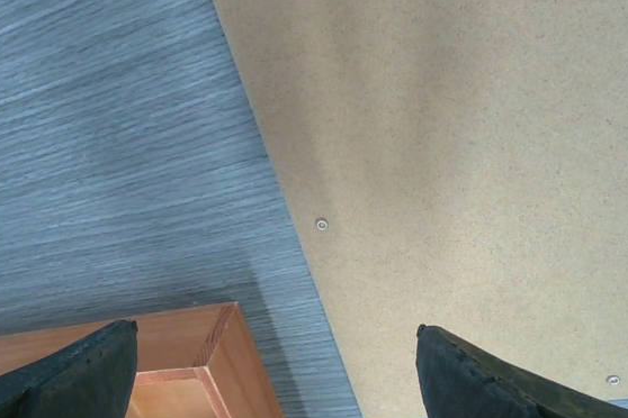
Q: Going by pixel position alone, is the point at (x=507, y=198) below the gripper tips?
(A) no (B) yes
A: A
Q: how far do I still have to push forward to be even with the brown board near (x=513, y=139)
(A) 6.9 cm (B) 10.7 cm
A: A
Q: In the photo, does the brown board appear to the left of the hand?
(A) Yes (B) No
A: B
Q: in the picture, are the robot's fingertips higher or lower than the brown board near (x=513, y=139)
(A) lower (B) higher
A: A
